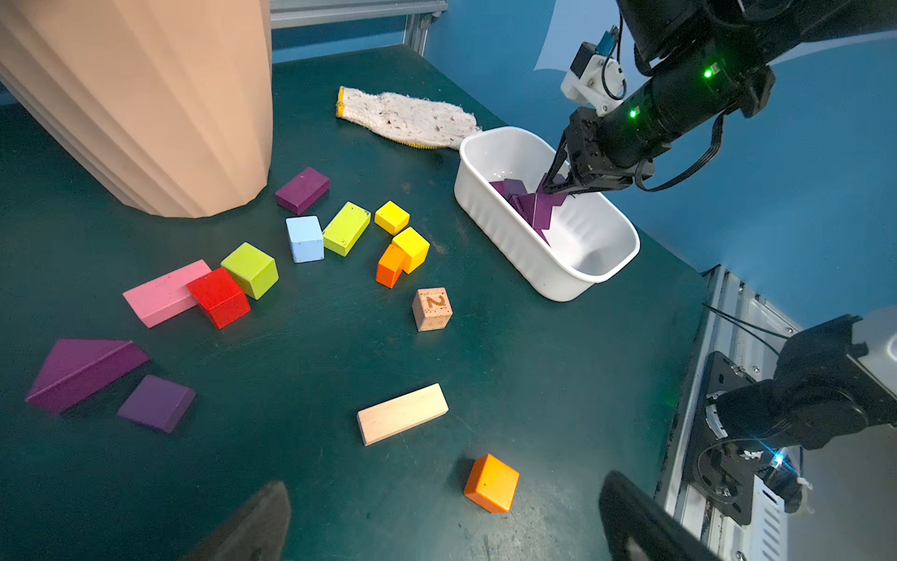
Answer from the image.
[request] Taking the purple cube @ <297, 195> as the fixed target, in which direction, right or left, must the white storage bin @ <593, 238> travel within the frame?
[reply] Left.
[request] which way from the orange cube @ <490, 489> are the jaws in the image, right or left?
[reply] Left.
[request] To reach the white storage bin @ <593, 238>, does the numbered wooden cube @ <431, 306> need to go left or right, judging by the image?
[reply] Right.
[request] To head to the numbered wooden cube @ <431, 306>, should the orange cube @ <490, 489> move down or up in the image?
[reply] Up.
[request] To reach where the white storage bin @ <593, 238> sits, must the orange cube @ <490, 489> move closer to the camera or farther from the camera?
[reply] Farther.
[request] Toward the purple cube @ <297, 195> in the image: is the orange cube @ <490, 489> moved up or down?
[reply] Up.
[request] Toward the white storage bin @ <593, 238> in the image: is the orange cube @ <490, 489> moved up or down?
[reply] Up.
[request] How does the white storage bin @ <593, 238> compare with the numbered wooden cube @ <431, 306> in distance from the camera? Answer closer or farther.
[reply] Farther.
